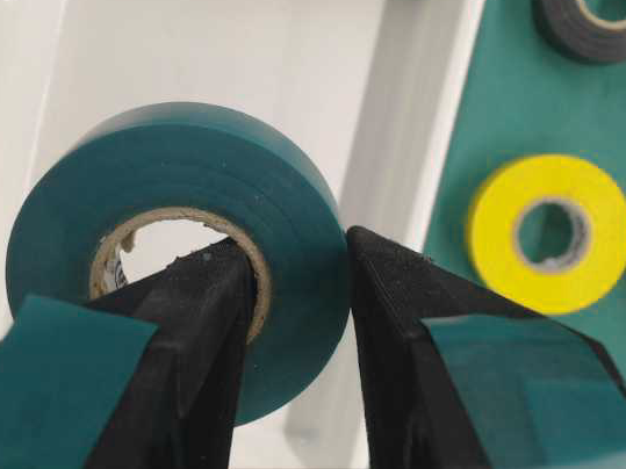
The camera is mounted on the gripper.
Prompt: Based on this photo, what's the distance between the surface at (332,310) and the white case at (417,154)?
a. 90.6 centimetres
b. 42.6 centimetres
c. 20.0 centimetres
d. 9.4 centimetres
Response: c

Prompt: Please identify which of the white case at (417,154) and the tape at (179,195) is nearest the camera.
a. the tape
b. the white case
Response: a

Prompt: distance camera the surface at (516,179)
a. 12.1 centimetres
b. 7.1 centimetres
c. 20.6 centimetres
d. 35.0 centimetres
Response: d

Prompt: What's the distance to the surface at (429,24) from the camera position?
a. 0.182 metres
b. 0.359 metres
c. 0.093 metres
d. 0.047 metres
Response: b

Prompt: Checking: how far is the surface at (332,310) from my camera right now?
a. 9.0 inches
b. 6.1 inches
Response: b

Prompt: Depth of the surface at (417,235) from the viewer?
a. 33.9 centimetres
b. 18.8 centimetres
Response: a

